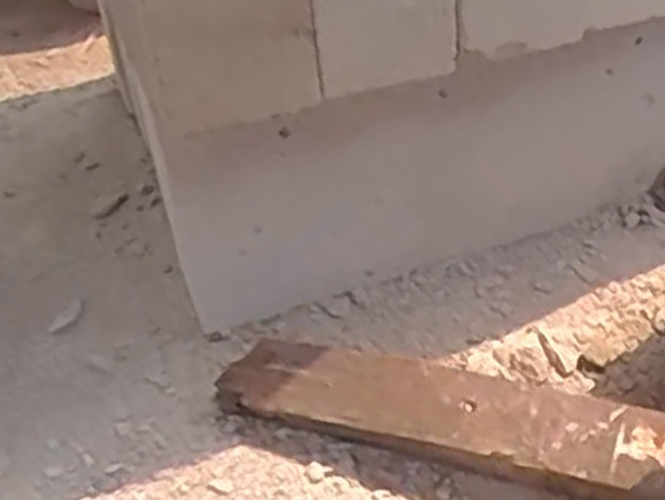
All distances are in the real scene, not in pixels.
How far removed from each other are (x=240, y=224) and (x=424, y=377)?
179 millimetres

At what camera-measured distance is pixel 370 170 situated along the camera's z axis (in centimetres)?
72.6

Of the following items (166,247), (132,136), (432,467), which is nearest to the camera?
(432,467)

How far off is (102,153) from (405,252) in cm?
39.3

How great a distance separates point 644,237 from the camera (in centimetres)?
79.5

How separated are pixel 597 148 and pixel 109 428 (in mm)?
439

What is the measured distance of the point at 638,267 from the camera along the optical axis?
769 mm

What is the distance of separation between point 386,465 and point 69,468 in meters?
0.210

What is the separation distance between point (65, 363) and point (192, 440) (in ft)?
0.455

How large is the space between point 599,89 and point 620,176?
0.314 ft

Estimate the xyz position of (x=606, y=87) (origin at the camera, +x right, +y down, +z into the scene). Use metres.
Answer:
(0.226, -0.134, 0.760)

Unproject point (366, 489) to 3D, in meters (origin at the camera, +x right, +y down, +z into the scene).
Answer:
(0.024, 0.154, 0.630)

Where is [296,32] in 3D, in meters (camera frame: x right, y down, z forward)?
(-0.021, -0.133, 0.588)

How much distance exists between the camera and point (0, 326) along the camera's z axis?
81.6 cm

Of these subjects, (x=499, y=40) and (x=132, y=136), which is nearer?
(x=499, y=40)

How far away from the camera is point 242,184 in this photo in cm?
69.8

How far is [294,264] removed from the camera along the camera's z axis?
0.742 metres

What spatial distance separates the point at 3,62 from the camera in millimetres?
1211

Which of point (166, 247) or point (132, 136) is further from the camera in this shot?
point (132, 136)

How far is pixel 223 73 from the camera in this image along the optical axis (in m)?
0.583

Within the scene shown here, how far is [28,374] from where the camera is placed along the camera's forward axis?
761 millimetres

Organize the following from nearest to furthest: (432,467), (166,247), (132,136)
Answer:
(432,467), (166,247), (132,136)
